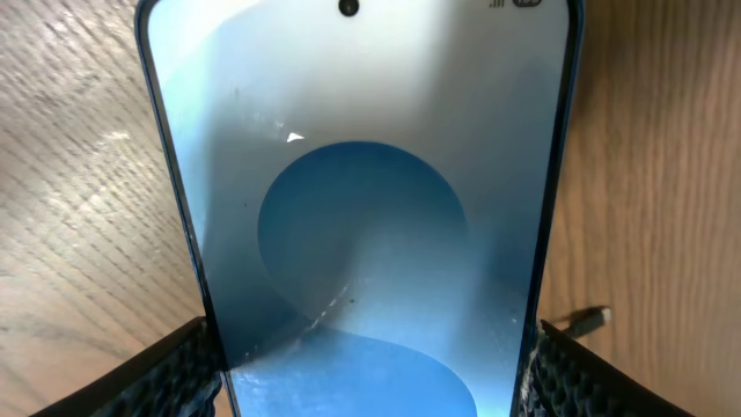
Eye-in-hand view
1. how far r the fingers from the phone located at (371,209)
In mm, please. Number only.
41
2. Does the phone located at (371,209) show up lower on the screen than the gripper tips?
no
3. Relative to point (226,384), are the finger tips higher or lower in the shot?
higher
